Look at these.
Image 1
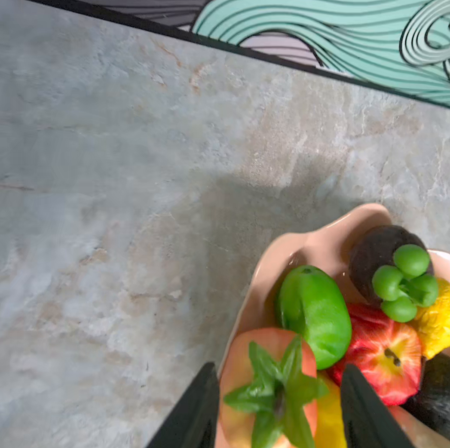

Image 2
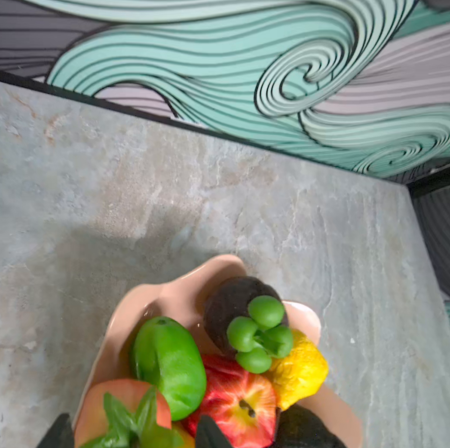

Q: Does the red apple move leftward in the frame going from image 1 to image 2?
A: yes
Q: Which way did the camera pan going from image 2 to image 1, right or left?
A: left
